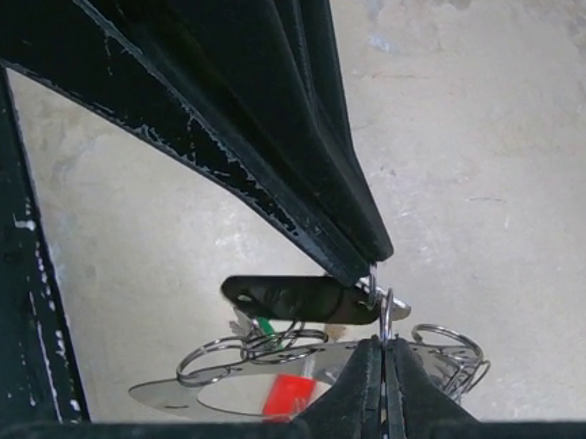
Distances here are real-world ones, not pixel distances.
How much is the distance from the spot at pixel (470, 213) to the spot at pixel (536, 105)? 4.4 in
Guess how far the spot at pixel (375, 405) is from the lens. 3.7 in
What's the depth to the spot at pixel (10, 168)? 15.2 in
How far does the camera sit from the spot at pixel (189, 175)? 15.4 in
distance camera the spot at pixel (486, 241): 14.9 in
